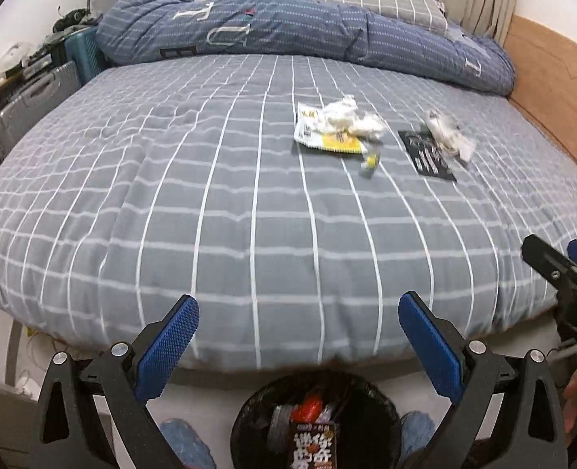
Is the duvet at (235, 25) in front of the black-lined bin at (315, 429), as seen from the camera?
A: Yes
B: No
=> B
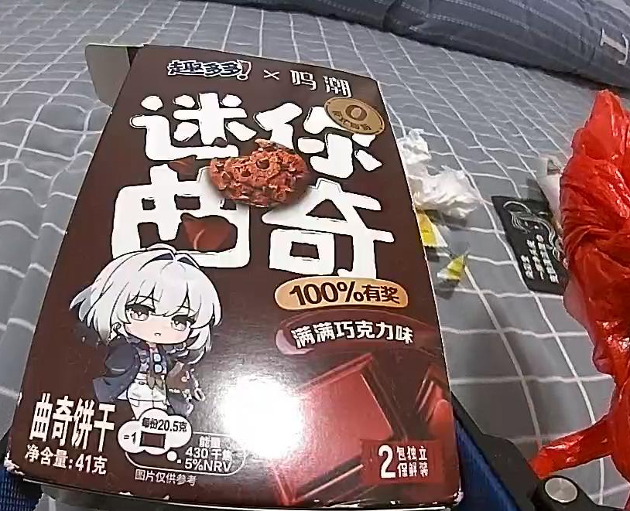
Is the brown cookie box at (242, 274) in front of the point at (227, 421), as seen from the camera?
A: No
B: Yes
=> A
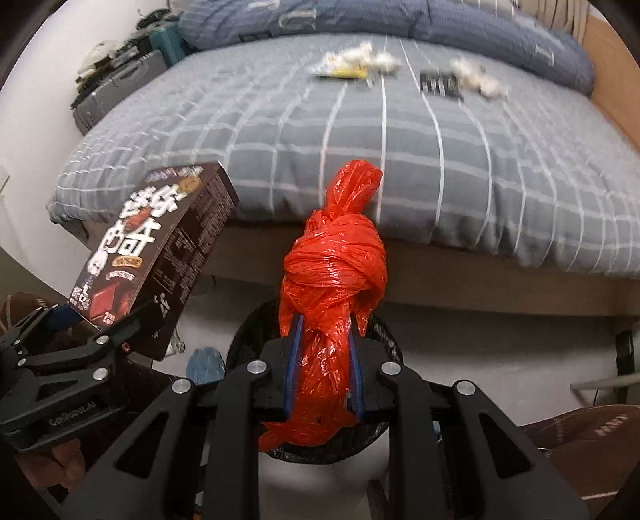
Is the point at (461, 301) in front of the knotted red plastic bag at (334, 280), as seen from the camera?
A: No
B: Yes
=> A
